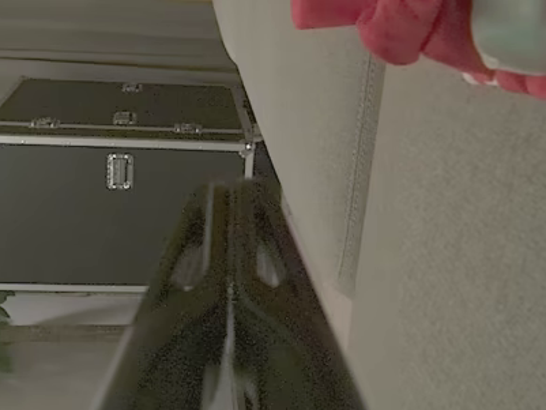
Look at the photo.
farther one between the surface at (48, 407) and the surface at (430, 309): surface at (48, 407)
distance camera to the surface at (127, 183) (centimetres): 278
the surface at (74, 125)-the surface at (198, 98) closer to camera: surface at (74, 125)
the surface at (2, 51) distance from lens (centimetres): 358
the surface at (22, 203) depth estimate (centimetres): 276
